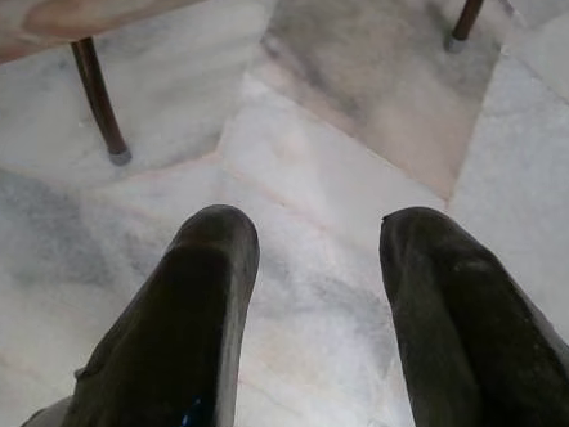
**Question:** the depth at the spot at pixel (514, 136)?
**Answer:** 73.8 centimetres.

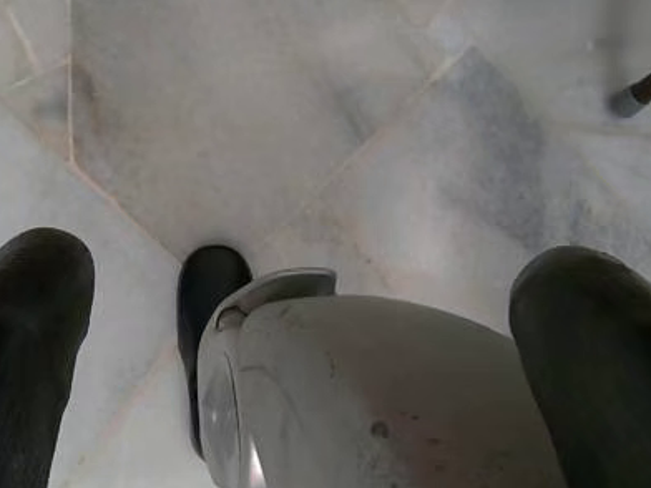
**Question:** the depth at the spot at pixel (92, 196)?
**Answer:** 59.0 centimetres.

